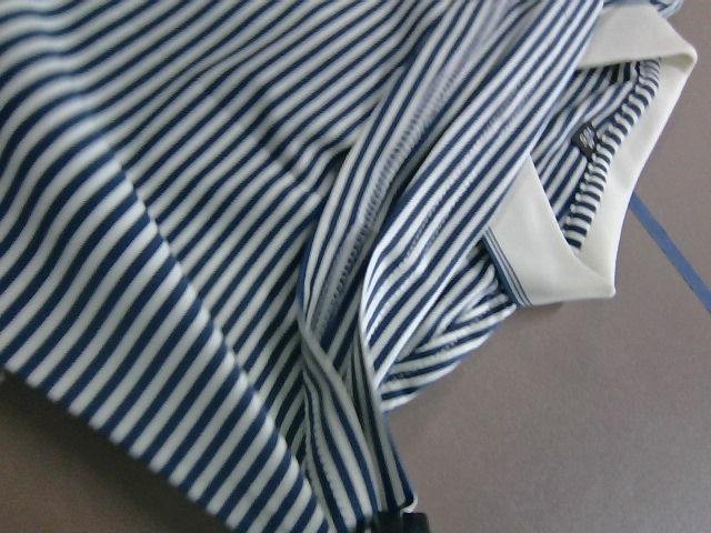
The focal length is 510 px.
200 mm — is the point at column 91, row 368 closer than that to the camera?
Yes.
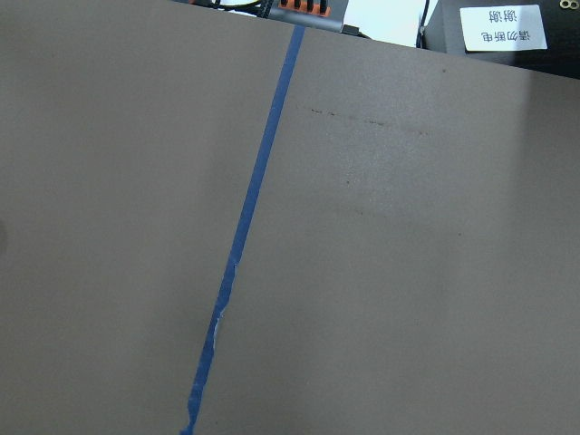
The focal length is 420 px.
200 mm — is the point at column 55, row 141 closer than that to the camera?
No.
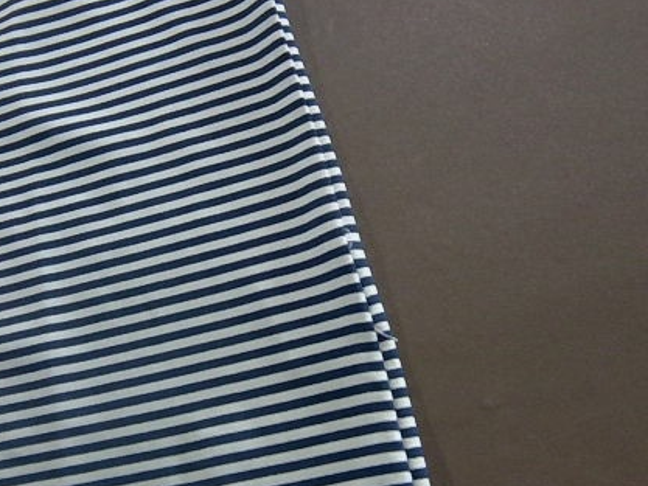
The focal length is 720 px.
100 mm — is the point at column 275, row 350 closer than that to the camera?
No.
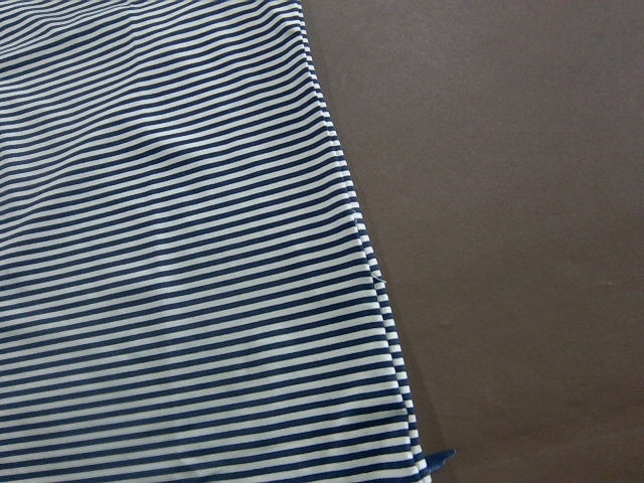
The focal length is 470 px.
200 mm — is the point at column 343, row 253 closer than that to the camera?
No.
